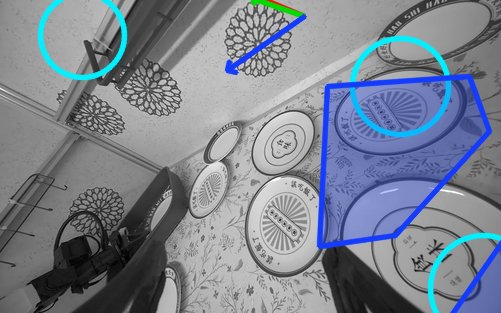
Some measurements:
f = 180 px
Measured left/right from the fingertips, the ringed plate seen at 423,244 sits 23 centimetres right.
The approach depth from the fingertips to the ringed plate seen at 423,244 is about 9 centimetres.
